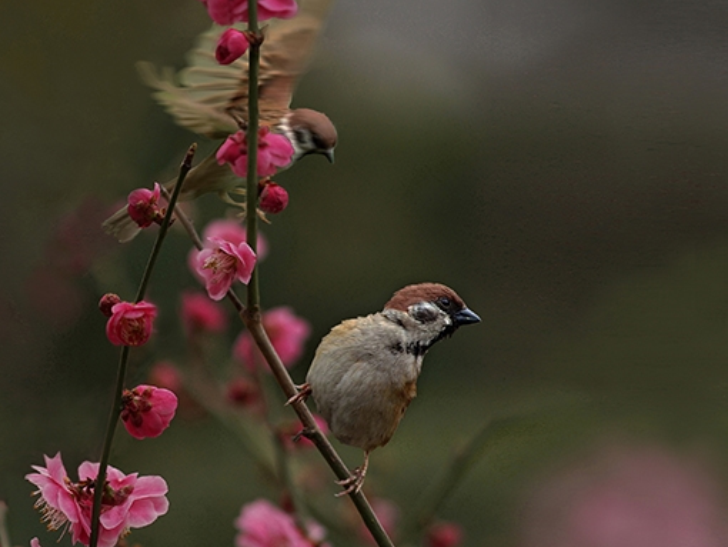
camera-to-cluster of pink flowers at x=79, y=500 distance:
52 centimetres.
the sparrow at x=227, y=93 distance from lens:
55 centimetres.
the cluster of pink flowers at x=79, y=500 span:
4 centimetres.
